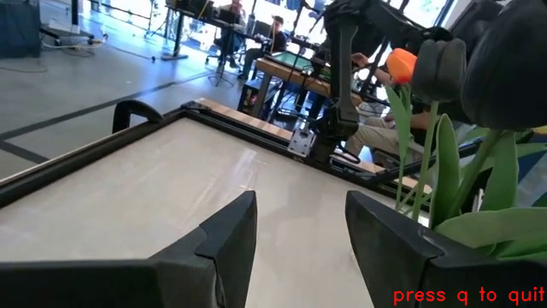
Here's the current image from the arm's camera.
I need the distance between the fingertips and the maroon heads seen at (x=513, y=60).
approx. 88 mm
